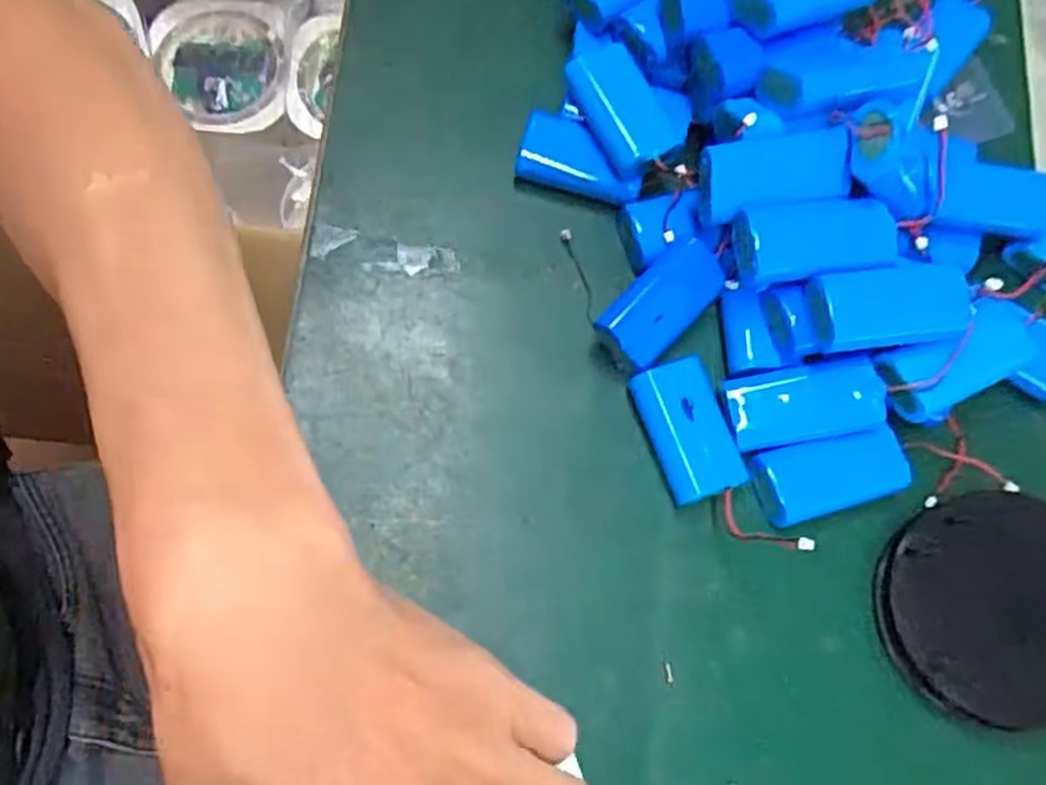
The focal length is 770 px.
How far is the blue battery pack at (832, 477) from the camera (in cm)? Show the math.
Edge pixels: (758, 497), (905, 452)
Real size ≈ 7.5 cm
Apparent size = sqrt((905 - 758)^2 + (497 - 452)^2) = 154 px
Depth = focal length * real size / apparent size = 770 * 7.5 / 154 = 37.5 cm
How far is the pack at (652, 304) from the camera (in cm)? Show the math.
Edge pixels: (714, 249), (612, 354)
Real size ≈ 7.4 cm
Apparent size = sqrt((714 - 612)^2 + (354 - 249)^2) = 146 px
Depth = focal length * real size / apparent size = 770 * 7.4 / 146 = 39.0 cm
